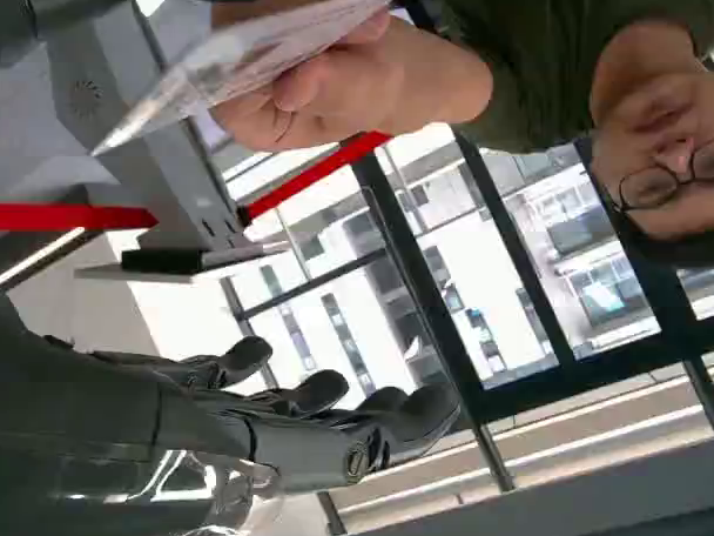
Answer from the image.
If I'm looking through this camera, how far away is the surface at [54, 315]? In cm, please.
Approximately 317.2 cm.
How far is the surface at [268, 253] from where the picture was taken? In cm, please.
The surface at [268, 253] sits about 135.2 cm away.
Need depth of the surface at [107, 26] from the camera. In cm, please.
It's 119.4 cm away.
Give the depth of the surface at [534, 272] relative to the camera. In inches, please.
Depth: 140.4 in.
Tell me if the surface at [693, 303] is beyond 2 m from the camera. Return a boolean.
True
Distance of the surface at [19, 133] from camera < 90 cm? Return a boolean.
False
